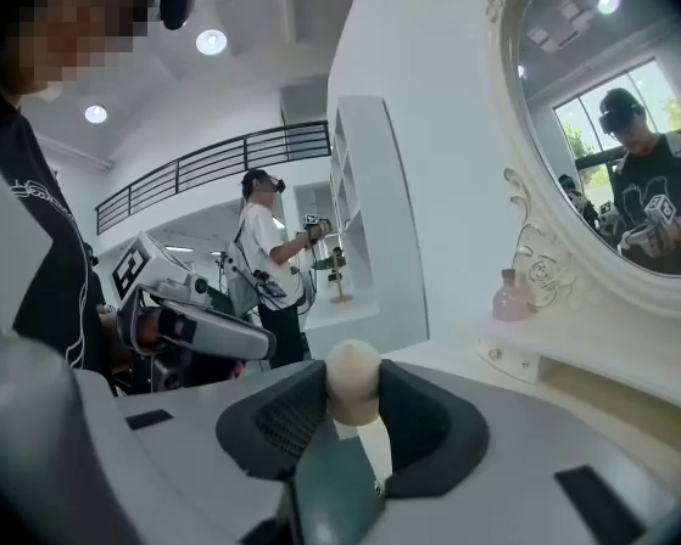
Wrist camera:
**So how far away from us is the sponge at (x=353, y=375) in this picture?
a: 6 centimetres
b: 9 centimetres**
b

**So how far away from us is pixel (x=351, y=411) in this picture?
a: 5 centimetres
b: 3 centimetres
c: 9 centimetres
d: 7 centimetres**
c

**So how far away from us is pixel (x=316, y=124) in this picture?
a: 280 centimetres
b: 562 centimetres**
a

**So how far away from us is pixel (x=225, y=119) in this picture?
a: 185 centimetres
b: 270 centimetres
c: 87 centimetres
d: 127 centimetres**
b

**So how far away from us is pixel (x=489, y=156) in this picture?
a: 32 centimetres
b: 19 centimetres**
a

